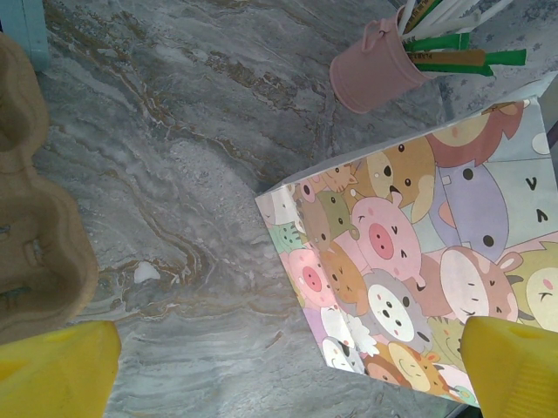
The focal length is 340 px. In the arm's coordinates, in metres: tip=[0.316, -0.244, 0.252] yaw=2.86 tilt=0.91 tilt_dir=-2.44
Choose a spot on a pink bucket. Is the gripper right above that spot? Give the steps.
Pink bucket: pixel (375, 71)
Spot straight below the gripper: (121, 314)
Gap right in the picture ≈ 0.245 m
Gap up in the picture ≈ 0.289 m
Picture right, in the arm's axes = (cos(yaw), sin(yaw)) = (cos(2.86), sin(2.86)) = (-0.961, 0.278)
Picture up, in the arm's axes = (-sin(yaw), cos(yaw)) = (-0.278, -0.961)
Move = gap right × picture right + gap up × picture up = 0.245 × (-0.961, 0.278) + 0.289 × (-0.278, -0.961) = (-0.316, -0.210) m
Goal = tip + move = (0.316, -0.244) + (-0.316, -0.210) = (0.000, -0.454) m
Distance to move = √((-0.316)² + (-0.210)²) = 0.379 m
Lined up (within 0.02 m)? 0.379 ≥ 0.02, so no
